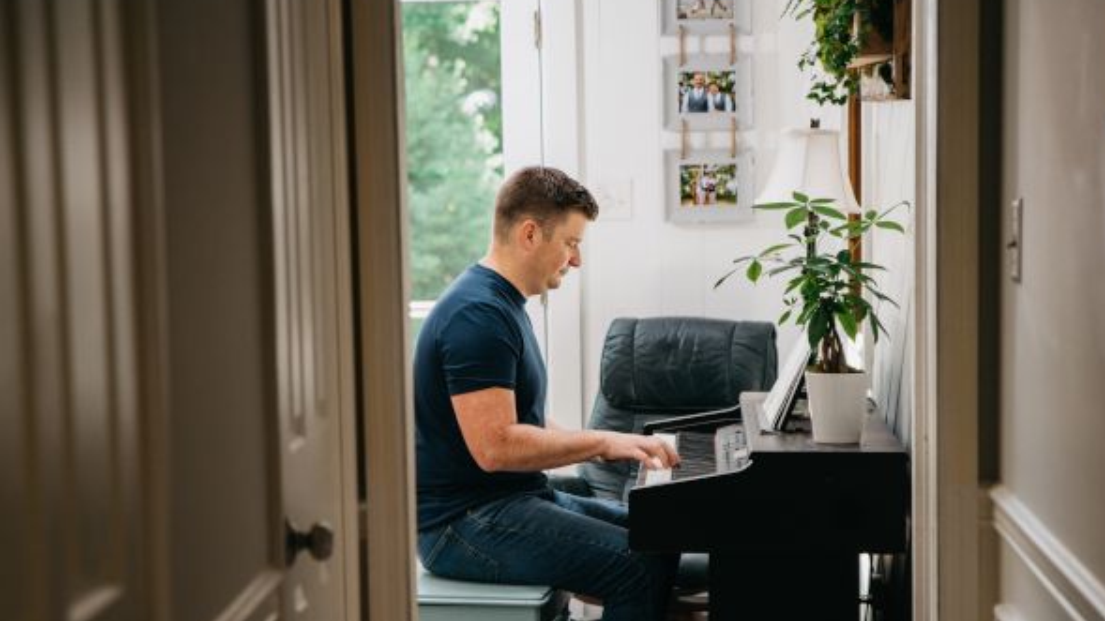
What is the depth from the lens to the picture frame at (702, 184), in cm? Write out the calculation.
Edges: (668, 188), (749, 188)
True size across the line of sight ≈ 25.8 cm
Apparent size = 749 − 668 = 81 px
Focal length ≈ 1760 px
Depth = focal length × true size / apparent size = 1760 × 25.8 / 81 = 560.6 cm
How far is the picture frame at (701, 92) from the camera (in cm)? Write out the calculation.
Edges: (664, 100), (748, 100)
True size across the line of sight ≈ 26.7 cm
Apparent size = 748 − 664 = 84 px
Depth = focal length × true size / apparent size = 1760 × 26.7 / 84 = 559.4 cm
